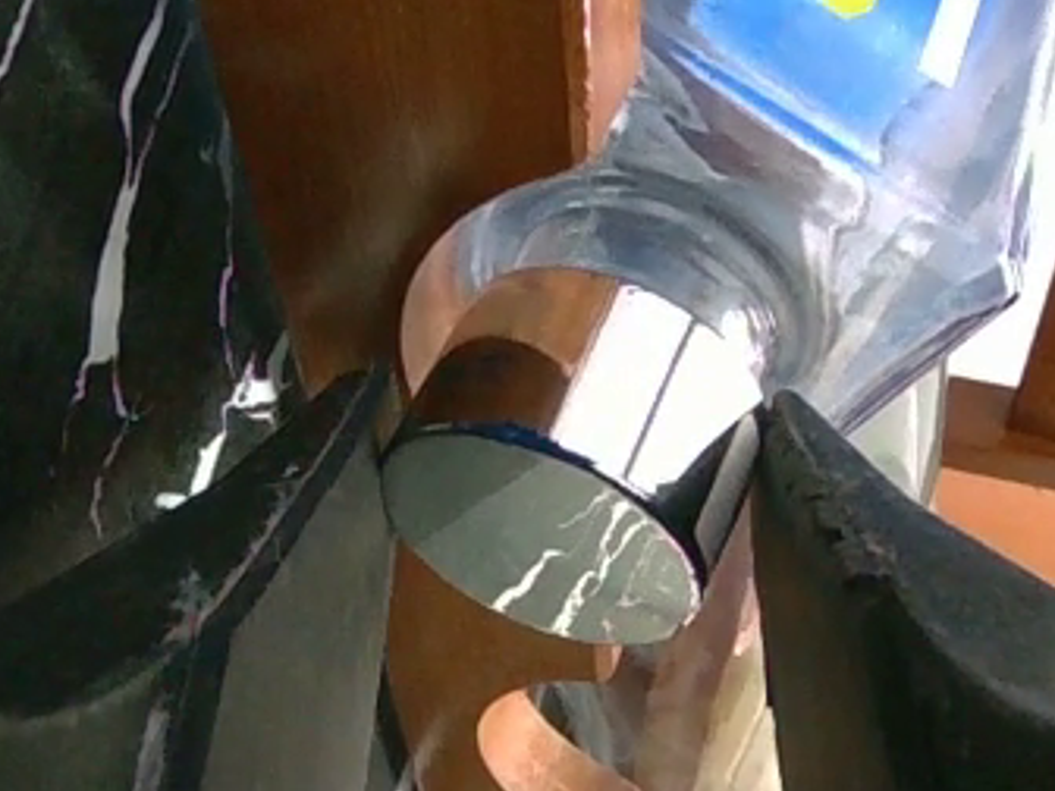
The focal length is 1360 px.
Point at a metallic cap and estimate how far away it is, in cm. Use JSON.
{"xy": [573, 444], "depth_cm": 12.4}
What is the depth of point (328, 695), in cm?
11.2
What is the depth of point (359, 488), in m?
0.124
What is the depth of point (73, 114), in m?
0.116
